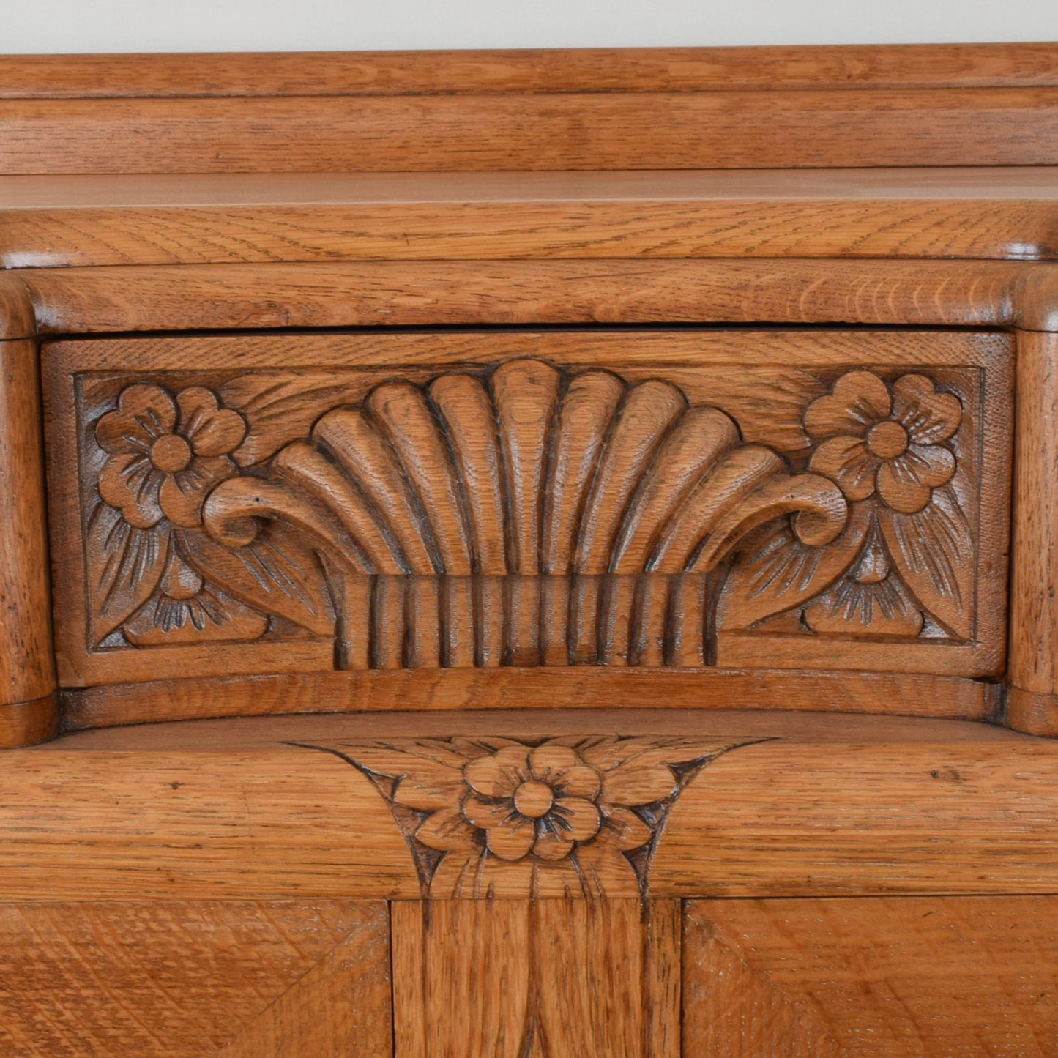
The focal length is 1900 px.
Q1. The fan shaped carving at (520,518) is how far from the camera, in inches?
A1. 29.7 inches.

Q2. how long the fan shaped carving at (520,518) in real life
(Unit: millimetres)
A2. 255 millimetres.

